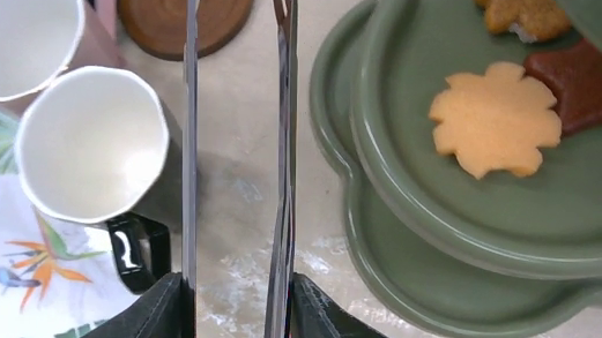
Scrolling through this picture from its lower end, which of the pinkish-white cup at pixel <14, 32> or the cream cup at pixel <95, 148> do you come across first?

the cream cup

Which way should the cream cup at pixel <95, 148> be pushed to move it toward the nearest side edge of the photo, right or left?

left

